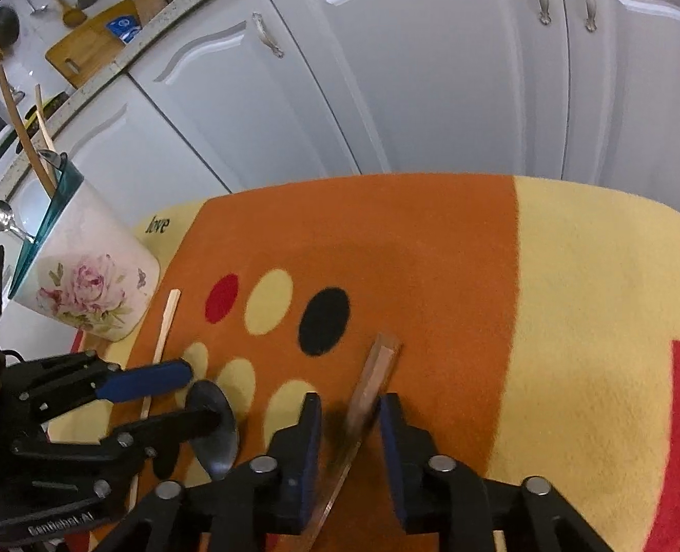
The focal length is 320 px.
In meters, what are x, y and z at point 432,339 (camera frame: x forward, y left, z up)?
(0.129, -0.040, -0.026)

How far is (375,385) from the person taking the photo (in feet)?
0.404

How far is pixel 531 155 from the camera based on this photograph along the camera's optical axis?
0.494 m

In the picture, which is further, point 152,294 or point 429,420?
point 152,294

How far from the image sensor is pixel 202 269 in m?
0.224

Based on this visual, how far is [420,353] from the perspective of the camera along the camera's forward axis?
0.127 meters

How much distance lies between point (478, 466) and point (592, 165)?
2.027 feet

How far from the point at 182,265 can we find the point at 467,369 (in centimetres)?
22.5

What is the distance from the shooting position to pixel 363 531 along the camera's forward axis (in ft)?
0.305

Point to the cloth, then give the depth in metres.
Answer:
(600, 319), 0.102 metres

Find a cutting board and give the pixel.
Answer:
(97, 37)

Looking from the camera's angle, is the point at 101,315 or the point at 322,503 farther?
the point at 101,315

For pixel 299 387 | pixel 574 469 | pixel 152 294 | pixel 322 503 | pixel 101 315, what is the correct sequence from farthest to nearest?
pixel 152 294, pixel 101 315, pixel 299 387, pixel 322 503, pixel 574 469

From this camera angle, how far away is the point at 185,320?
7.93 inches

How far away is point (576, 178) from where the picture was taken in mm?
479

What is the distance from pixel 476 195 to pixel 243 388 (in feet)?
0.539

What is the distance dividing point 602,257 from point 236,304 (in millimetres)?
205

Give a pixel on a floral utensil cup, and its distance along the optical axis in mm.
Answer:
(86, 278), 179 mm

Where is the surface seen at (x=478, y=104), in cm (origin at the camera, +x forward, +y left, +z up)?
(45.7, -23.4, 30.8)

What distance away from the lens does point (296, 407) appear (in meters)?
0.135

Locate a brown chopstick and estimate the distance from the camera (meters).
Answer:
[369, 386], 0.123 meters
